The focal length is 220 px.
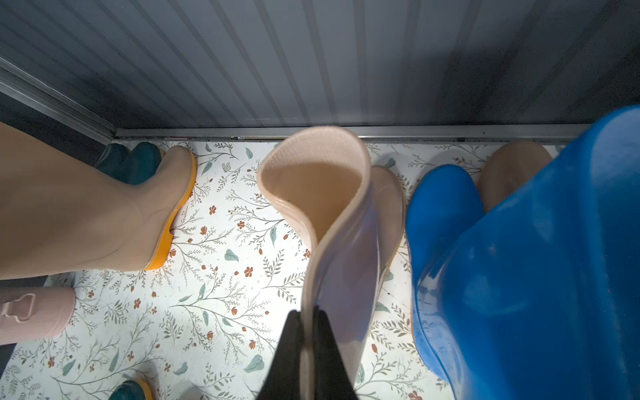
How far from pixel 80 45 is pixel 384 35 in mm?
487

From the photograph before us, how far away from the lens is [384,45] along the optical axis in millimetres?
280

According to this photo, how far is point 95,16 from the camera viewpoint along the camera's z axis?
0.318 meters

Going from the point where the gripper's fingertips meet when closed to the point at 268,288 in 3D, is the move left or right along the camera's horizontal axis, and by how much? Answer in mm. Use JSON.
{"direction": "left", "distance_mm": 68}

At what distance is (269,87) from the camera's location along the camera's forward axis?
0.386 m

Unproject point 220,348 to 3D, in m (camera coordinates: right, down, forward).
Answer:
(-0.141, 0.224, 0.355)

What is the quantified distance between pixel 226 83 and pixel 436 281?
41.4cm

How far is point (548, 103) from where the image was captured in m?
0.311

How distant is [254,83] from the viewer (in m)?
0.383

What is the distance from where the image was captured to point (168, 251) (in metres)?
0.436

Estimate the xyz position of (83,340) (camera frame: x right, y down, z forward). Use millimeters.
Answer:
(-432, 258, 428)

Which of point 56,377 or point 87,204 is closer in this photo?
point 87,204

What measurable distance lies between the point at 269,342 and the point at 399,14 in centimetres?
43.2

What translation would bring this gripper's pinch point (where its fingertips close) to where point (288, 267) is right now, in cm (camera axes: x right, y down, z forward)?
(-3.6, 5.8, 27.0)

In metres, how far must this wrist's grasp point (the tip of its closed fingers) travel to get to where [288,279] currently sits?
0.276

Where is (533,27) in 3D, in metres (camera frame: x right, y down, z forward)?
(0.234, -0.163, 0.233)

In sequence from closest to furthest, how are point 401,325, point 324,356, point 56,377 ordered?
point 324,356
point 401,325
point 56,377

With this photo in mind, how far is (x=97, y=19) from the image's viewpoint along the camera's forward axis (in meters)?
0.322

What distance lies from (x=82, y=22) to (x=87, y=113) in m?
0.344

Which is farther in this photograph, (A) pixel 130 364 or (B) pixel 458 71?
(A) pixel 130 364

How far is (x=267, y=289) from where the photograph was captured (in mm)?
364

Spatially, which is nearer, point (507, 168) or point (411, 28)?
point (411, 28)

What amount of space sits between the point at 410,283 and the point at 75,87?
0.755 m

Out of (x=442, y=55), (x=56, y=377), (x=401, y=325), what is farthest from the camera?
(x=56, y=377)

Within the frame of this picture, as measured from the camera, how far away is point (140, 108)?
0.523m

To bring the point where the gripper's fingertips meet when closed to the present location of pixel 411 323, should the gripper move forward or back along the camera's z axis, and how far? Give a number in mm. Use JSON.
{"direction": "forward", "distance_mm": 201}

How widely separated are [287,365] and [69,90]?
74.7 centimetres
